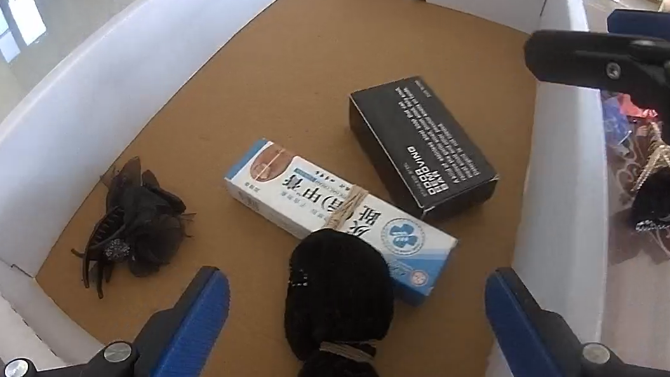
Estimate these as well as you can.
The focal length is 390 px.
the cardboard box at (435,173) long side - 0.100 metres
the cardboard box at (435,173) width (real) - 0.059 metres
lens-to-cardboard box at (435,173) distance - 0.224 metres
